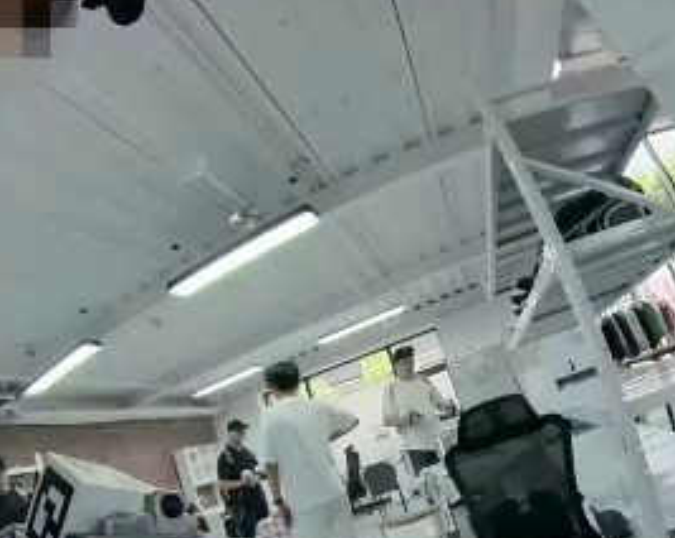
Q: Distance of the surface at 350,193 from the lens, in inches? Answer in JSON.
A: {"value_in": 113.3}
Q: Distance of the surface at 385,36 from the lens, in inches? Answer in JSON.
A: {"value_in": 75.9}
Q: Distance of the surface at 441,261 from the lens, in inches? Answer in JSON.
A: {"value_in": 176.0}
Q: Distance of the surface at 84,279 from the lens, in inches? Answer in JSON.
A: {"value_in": 119.4}
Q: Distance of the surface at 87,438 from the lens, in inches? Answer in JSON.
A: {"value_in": 183.0}
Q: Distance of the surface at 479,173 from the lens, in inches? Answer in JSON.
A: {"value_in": 127.9}
